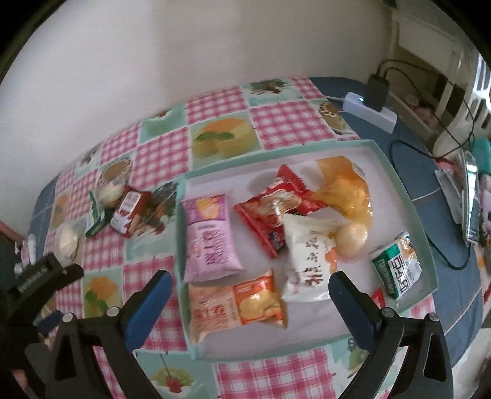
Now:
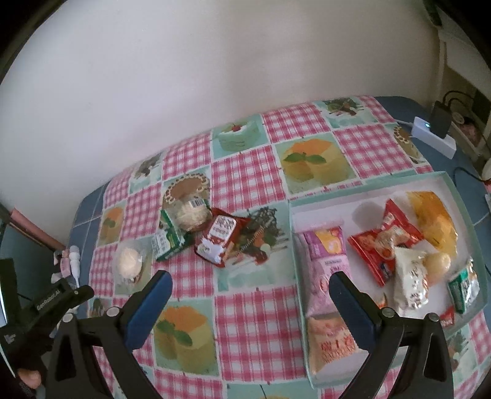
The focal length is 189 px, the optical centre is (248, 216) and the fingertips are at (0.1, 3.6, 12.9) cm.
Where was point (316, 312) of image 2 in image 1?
[192, 278]
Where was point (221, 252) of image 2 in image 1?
[126, 223]
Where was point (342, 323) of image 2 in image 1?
[217, 291]
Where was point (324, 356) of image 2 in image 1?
[196, 325]
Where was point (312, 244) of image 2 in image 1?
[189, 210]
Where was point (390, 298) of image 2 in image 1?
[280, 271]
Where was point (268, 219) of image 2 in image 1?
[170, 193]
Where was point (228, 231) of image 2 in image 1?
[133, 205]
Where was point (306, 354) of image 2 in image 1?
[185, 321]
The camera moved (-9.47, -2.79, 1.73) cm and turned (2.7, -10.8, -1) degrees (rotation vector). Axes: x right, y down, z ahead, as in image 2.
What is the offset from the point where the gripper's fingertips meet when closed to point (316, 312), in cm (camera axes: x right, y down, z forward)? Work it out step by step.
Same point in image 1: (192, 278)
Lens distortion: too large to triangulate
Depth ≈ 16.7 cm
Right of the camera ≈ 7.0 cm
Down from the camera ≈ 9.8 cm
From the fingertips = (right, down, depth) − fingertips = (7.0, 9.8, 16.7) − (0.1, 3.6, 12.9) = (6.9, 6.2, 3.8) cm
Would the fingertips close on that exact spot? no
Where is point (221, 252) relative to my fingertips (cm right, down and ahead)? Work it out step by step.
Same point in image 1: (126, 223)
Lens distortion: too large to triangulate
Depth ≈ 24.4 cm
Right of the camera = (x − centre x) × depth ÷ focal length = (221 − 248) × 24.4 ÷ 189 = -3.5 cm
Down from the camera = (y − centre y) × depth ÷ focal length = (252 − 216) × 24.4 ÷ 189 = 4.6 cm
From the fingertips = (right, down, depth) − fingertips = (-3.5, 4.6, 24.4) − (0.1, 3.6, 12.9) = (-3.6, 1.0, 11.5) cm
Would the fingertips close on that exact spot? no
